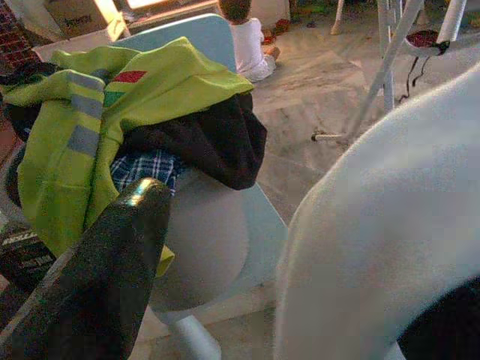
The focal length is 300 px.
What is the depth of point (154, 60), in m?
0.318
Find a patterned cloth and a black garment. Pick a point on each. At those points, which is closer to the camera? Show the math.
Patterned cloth: pixel (160, 165), depth ≈ 25.7 cm
Black garment: pixel (220, 140), depth ≈ 30.1 cm
Depths: 25.7 < 30.1
Answer: patterned cloth
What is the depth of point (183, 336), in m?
0.584
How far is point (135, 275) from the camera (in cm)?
7.1
